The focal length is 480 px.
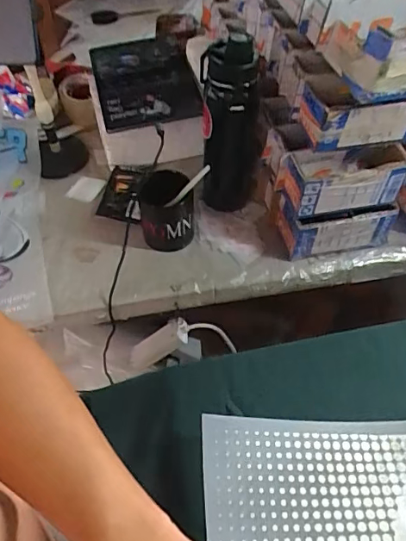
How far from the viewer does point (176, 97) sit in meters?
0.776

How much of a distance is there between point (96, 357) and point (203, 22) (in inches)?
30.85

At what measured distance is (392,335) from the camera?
1.684ft

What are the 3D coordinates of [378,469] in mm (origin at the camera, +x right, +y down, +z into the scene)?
(154, 174, 430)

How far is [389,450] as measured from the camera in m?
0.439

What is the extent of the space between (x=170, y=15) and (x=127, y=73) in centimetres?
41.2

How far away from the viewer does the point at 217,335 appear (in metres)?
0.782

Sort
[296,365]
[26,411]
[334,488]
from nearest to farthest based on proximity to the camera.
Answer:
[26,411] → [334,488] → [296,365]

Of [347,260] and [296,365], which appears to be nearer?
[296,365]

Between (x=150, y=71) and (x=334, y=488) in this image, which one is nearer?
(x=334, y=488)

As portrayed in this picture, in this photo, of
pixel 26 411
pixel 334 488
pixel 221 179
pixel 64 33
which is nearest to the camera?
pixel 26 411

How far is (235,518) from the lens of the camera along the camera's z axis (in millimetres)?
386

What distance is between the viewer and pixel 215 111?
0.693m

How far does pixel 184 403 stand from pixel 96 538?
0.523 ft

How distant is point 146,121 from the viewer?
0.776 meters

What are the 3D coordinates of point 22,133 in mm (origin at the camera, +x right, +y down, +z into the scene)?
(-315, -239, 834)

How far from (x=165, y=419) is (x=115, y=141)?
520mm

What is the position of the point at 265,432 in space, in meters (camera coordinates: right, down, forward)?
(0.055, 0.141, 0.424)

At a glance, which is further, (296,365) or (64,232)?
(64,232)

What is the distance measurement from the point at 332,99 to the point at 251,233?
0.235 meters

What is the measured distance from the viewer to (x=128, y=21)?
1.243 meters

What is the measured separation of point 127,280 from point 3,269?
187 millimetres

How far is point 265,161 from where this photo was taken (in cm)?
75.6
